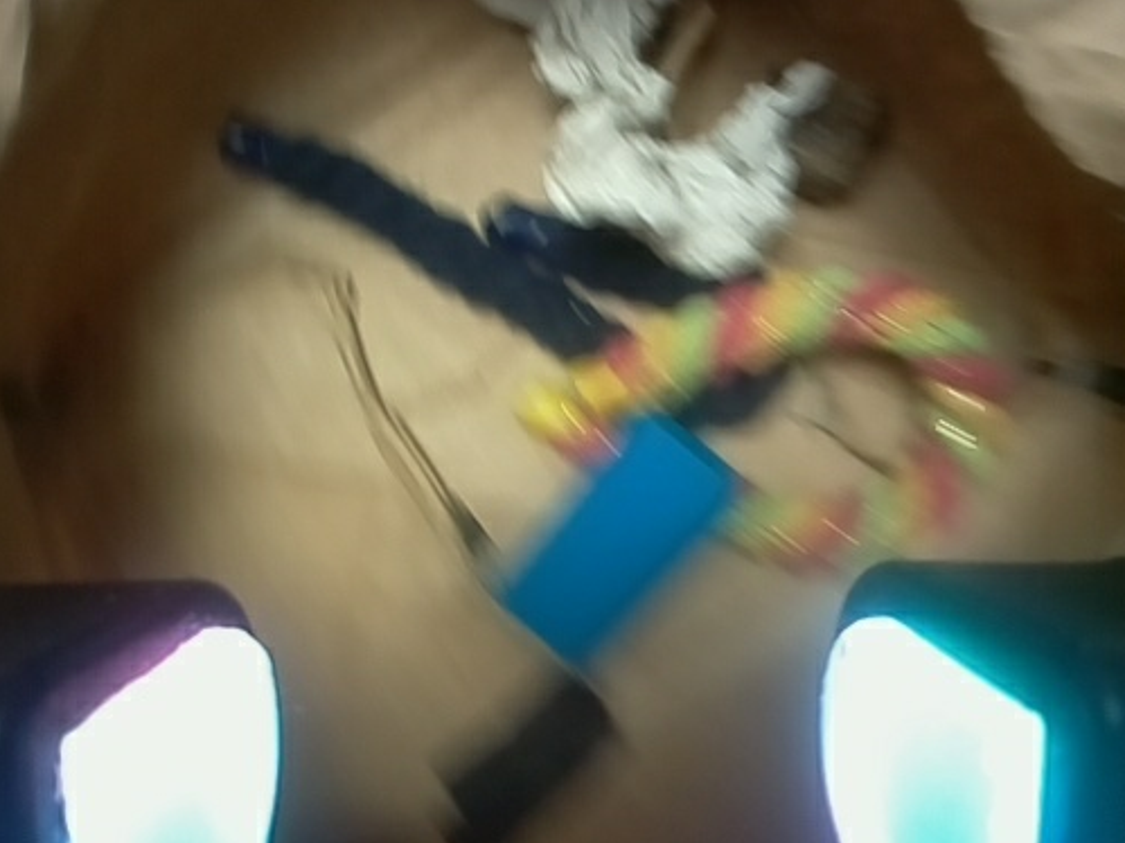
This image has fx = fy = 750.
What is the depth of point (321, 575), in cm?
20.0
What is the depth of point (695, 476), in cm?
17.6
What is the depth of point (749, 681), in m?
0.19
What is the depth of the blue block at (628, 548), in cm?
17.9
